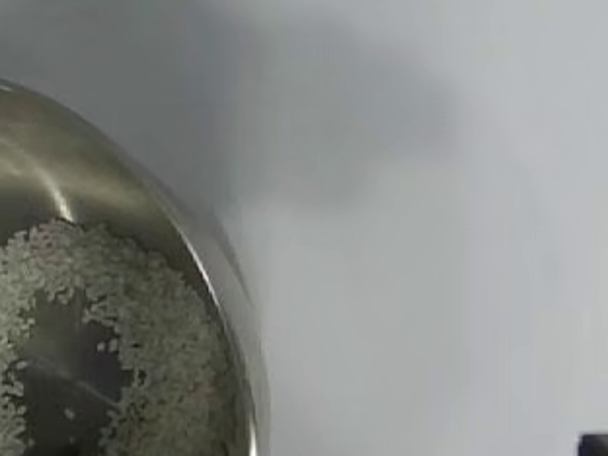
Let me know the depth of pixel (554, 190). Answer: It's roughly 323 millimeters from the lens.
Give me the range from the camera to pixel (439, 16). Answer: It's roughly 333 millimeters from the lens.
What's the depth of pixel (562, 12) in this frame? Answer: I'd say 325 millimeters.
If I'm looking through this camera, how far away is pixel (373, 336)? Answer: Around 333 millimeters.
